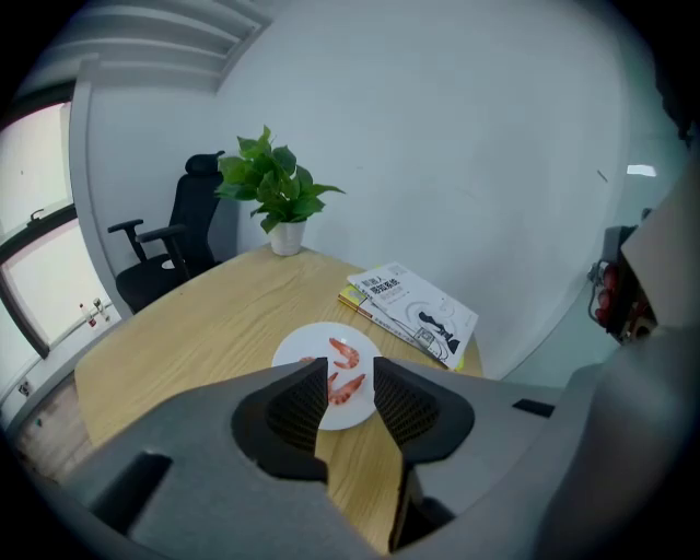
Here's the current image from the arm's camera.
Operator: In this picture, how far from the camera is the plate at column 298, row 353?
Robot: 22 cm
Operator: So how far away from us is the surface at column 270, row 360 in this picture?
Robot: 20 cm
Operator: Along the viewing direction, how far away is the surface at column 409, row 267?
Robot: 72 cm
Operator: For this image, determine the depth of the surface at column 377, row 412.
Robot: 17 cm
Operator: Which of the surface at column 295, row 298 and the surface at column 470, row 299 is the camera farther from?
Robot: the surface at column 470, row 299
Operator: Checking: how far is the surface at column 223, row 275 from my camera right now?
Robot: 32 cm
